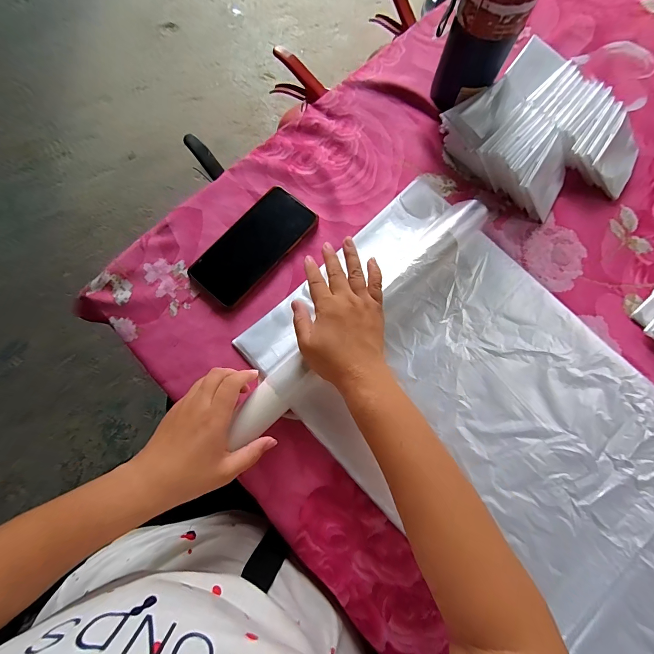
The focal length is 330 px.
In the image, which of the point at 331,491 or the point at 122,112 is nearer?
the point at 331,491

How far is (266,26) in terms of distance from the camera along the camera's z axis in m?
1.22

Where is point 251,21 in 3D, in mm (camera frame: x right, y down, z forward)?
(-288, -1158, 1217)

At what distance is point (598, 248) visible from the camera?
0.41 m

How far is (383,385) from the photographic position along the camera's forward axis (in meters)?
0.29

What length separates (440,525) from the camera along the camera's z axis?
23.4 cm

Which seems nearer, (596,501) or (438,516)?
(438,516)

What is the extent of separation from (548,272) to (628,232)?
11.8cm

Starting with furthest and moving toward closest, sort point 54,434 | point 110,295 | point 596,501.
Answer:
point 54,434
point 110,295
point 596,501

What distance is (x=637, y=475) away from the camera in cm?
34.7

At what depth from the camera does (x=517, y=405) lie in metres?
0.36

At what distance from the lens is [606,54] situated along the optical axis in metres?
0.47

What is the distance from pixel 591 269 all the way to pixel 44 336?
130.0 cm

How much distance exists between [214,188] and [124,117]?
3.372ft

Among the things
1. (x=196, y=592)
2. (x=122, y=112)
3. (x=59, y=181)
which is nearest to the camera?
(x=196, y=592)

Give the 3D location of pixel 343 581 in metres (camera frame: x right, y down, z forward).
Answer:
(0.016, 0.253, 0.329)

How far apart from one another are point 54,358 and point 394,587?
3.514 ft

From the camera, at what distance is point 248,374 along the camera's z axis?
0.32m

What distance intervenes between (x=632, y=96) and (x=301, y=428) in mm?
626

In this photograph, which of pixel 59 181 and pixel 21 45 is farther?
pixel 21 45

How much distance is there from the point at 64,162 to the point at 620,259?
142.1 cm

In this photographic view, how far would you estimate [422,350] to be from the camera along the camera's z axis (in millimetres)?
372

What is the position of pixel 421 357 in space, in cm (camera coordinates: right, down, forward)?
(10.6, 3.4, 37.1)
